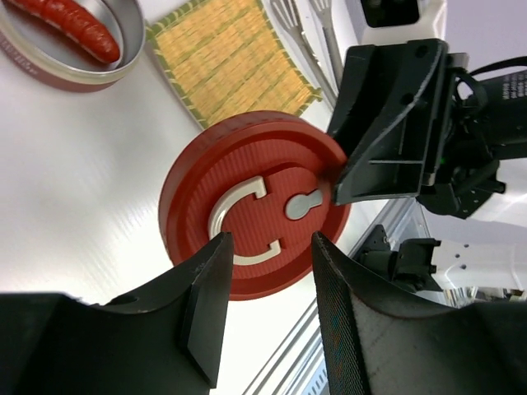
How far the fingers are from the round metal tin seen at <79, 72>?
Close to 224 mm.
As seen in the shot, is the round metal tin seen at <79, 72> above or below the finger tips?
The round metal tin seen at <79, 72> appears above the finger tips in the shot.
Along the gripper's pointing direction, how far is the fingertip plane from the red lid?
The red lid: 33 mm.
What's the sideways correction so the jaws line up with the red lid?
About 18 mm to the left, I think.
